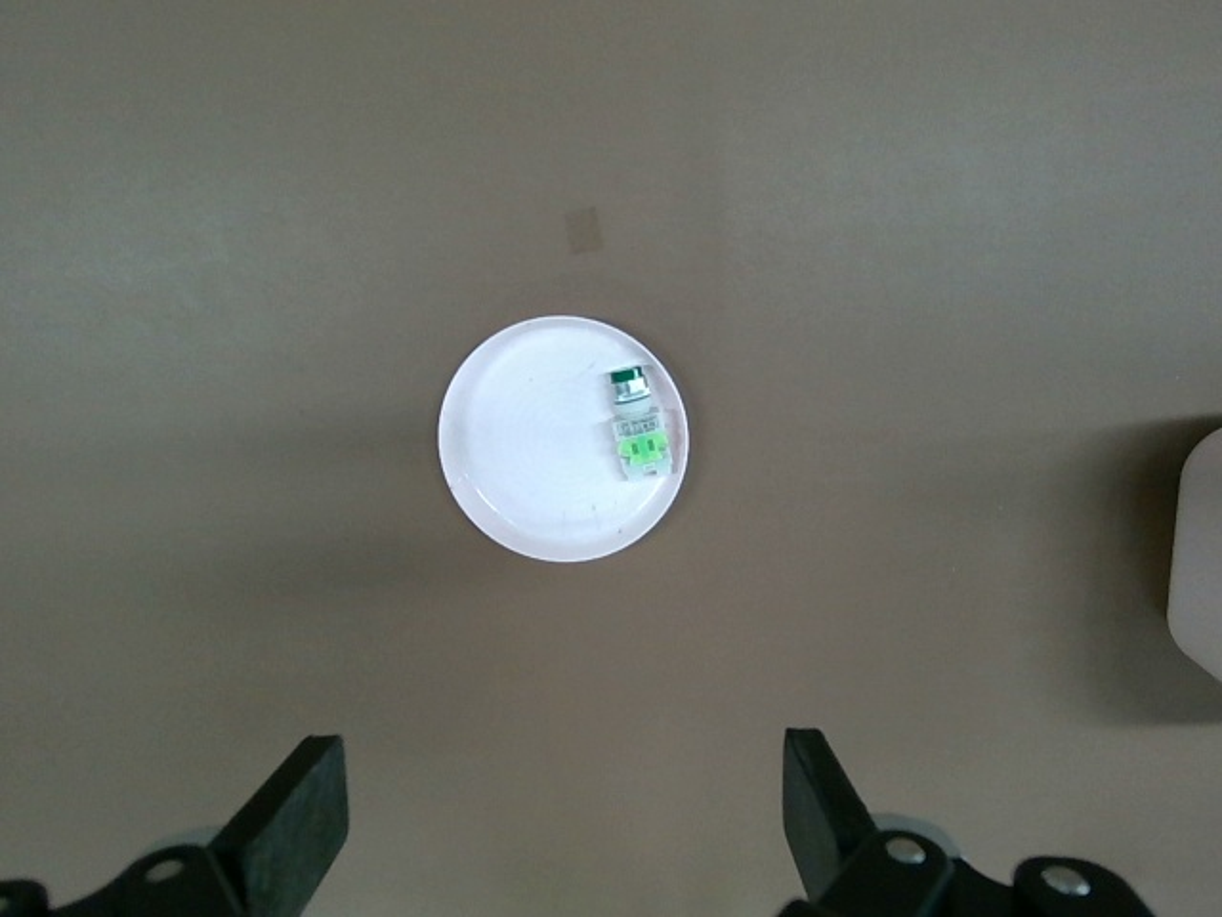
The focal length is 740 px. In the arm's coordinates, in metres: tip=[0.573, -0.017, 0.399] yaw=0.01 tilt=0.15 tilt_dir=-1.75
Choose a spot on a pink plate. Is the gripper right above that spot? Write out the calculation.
Pink plate: pixel (514, 447)
Going straight down, the gripper lands at: (617, 428)
Offset right in the picture ≈ -0.079 m
Offset up in the picture ≈ -0.017 m
Picture right, in the arm's axes = (cos(yaw), sin(yaw)) = (cos(0.01), sin(0.01)) = (1.000, 0.010)
Picture up, in the arm's axes = (-sin(yaw), cos(yaw)) = (-0.010, 1.000)
Move = offset right * picture right + offset up * picture up = -0.079 * (1.000, 0.010) + (-0.017) * (-0.010, 1.000) = (-0.079, -0.018) m
Target = tip + move = (0.573, -0.017) + (-0.079, -0.018) = (0.494, -0.035) m
Distance to move = sqrt((-0.079)^2 + (-0.018)^2) = 0.081 m
Lined up (within 0.02 m)? 0.081 >= 0.02, so no
